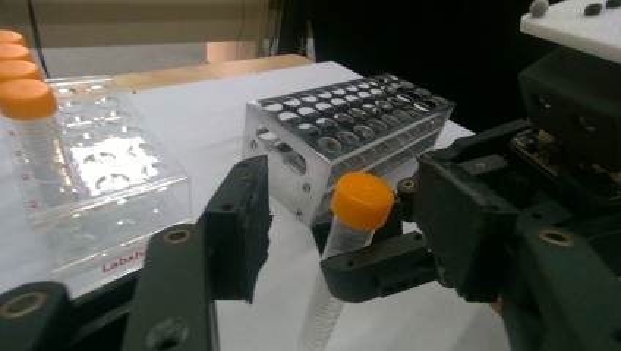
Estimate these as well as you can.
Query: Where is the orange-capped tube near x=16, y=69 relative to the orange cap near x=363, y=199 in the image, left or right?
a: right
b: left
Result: b
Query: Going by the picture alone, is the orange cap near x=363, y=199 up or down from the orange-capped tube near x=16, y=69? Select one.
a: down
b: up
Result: a
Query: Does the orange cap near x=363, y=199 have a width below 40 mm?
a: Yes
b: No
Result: a
